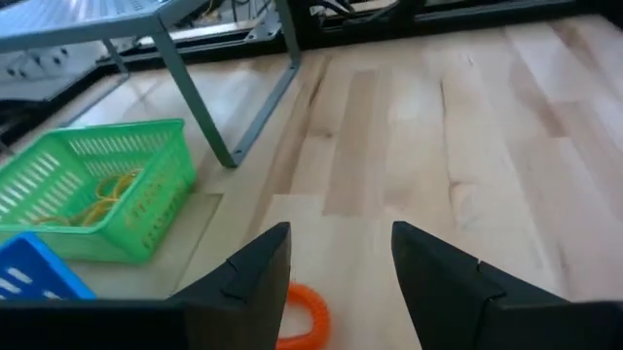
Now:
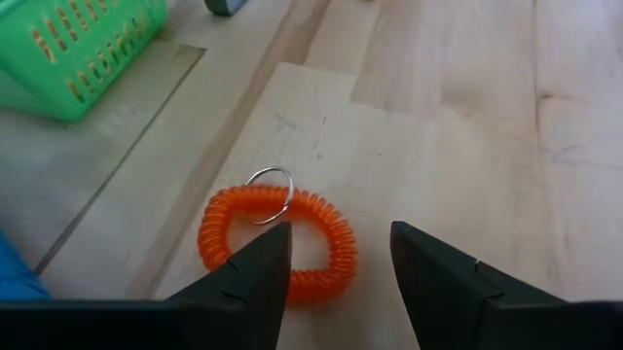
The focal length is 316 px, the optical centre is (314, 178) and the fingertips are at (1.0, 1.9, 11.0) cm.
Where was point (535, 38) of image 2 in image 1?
[446, 142]
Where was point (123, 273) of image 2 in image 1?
out of view
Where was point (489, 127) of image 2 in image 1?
[417, 215]
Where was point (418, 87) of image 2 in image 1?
[367, 195]
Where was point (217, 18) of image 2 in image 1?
[228, 170]
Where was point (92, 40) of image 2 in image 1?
[153, 208]
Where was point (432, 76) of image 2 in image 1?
[377, 184]
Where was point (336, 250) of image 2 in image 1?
[316, 318]
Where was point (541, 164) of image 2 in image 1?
[455, 234]
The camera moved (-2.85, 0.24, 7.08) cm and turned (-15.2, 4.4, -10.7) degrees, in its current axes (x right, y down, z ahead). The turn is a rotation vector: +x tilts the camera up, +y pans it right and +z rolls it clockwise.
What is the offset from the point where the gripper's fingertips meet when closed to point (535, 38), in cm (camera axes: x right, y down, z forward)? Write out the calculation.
Match in image 1: (446, 142)
Lens distortion: small
Corrected for the turn = (446, 142) rotated by (15.2, -4.4, 10.7) degrees = (437, 80)
Parallax in x = 437 - 535 = -98 px
Pixels from centre = 437 - 314 = 123 px
Depth = (focal length * move right - pixels from centre * move ahead) / parallax = (316 * (-2.85) - 123 * 7.08) / (-98) = (-900.6 - 870.84) / (-98) = -1771.44 / (-98) = 18.1 cm
Right of the camera: about 12.9 cm
Down from the camera: about -8.1 cm
Offset = (right, down, depth) - fingertips = (12.9, -8.1, 18.1) - (1.0, 1.9, 11.0) = (11.9, -10.0, 7.1) cm
Is that point where the fingertips would close? no
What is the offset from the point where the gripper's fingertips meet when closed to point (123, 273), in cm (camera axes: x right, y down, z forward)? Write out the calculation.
Match in image 1: out of view, so can't triangulate
Estimated depth: about 11.1 cm
Right of the camera = (x - centre x) * depth / focal length = (123 - 314) * 11.1 / 316 = -6.7 cm
Down from the camera = (y - centre y) * depth / focal length = (273 - 178) * 11.1 / 316 = 3.3 cm
Offset = (right, down, depth) - fingertips = (-6.7, 3.3, 11.1) - (1.0, 1.9, 11.0) = (-7.7, 1.4, 0.1) cm
Is that point where the fingertips would close? no
